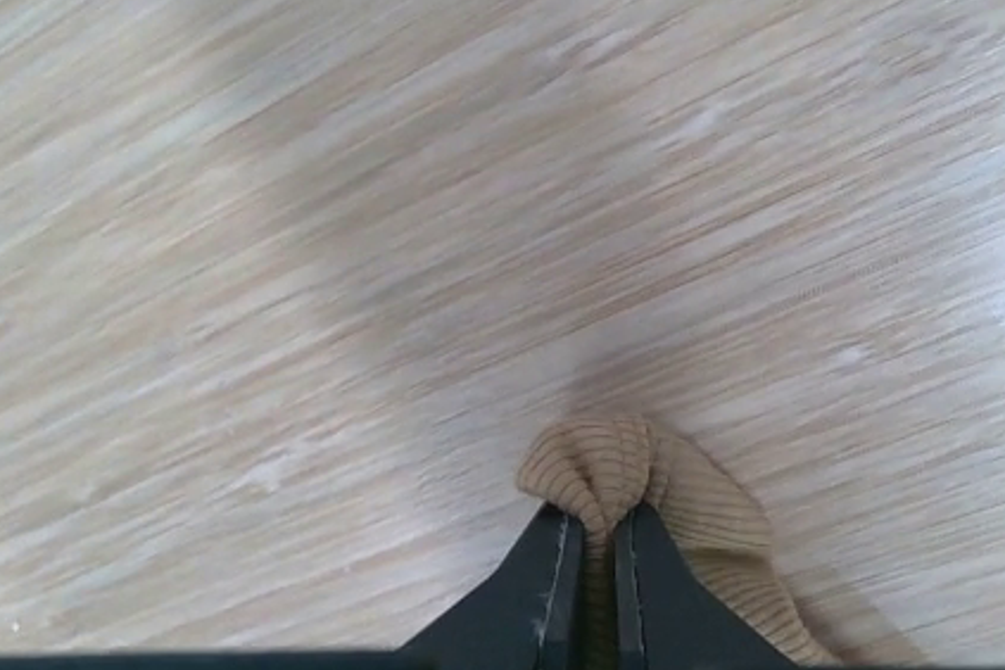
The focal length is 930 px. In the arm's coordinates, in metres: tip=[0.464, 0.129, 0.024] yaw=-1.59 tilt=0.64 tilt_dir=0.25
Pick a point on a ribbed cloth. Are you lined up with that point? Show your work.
Ribbed cloth: at (595, 466)
Where the gripper would land if it went straight down: (608, 512)
Error right in the image ≈ 0.002 m
Error up in the image ≈ 0.014 m
Image right, in the arm's axes = (cos(yaw), sin(yaw)) = (cos(-1.59), sin(-1.59)) = (-0.019, -1.000)
Image up, in the arm's axes = (-sin(yaw), cos(yaw)) = (1.000, -0.019)
Move = error right · image right + error up · image up = 0.002 · (-0.019, -1.000) + 0.014 · (1.000, -0.019) = (0.014, -0.002) m
Target = tip + move = (0.464, 0.129) + (0.014, -0.002) = (0.478, 0.127) m
Length of the move = √(0.014² + (-0.002)²) = 0.014 m
Lined up (within 0.02 m)? 0.014 < 0.02, so yes
